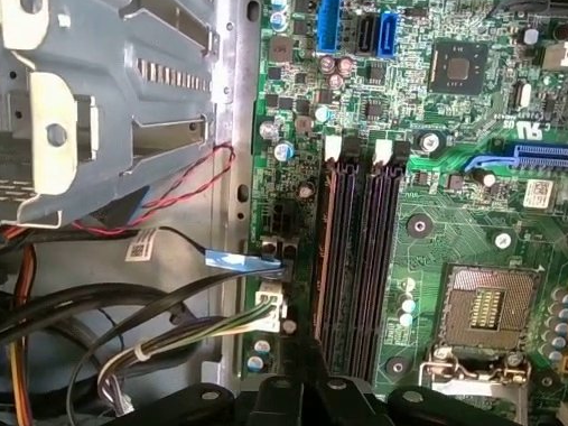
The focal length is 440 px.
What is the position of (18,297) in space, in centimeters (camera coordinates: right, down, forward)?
(-11.9, 3.8, 19.3)

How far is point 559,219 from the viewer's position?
0.681 feet

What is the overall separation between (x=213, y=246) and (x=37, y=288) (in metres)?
0.10

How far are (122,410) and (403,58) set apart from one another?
201 millimetres

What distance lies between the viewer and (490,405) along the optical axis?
0.23m

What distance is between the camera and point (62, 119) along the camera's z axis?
0.06 m

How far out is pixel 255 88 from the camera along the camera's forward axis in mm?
207

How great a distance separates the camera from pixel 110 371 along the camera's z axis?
0.575 feet

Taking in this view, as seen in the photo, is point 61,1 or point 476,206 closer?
point 61,1

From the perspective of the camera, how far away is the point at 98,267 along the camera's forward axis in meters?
0.23

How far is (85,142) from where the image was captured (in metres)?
0.08

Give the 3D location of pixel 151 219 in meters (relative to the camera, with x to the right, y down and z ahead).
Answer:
(-0.068, 0.003, 0.225)

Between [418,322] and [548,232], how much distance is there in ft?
0.24

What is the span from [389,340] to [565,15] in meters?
0.16

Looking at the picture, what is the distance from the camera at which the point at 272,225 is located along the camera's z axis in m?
0.21

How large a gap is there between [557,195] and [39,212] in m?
0.21

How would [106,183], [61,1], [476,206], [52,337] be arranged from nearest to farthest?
[61,1], [106,183], [476,206], [52,337]

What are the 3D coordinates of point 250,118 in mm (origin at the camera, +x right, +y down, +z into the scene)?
(-16, -45, 211)

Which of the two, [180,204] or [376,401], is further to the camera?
[180,204]

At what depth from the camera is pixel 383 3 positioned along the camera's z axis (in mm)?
189

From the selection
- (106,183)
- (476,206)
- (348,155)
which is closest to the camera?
(106,183)

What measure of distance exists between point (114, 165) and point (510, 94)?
0.17m
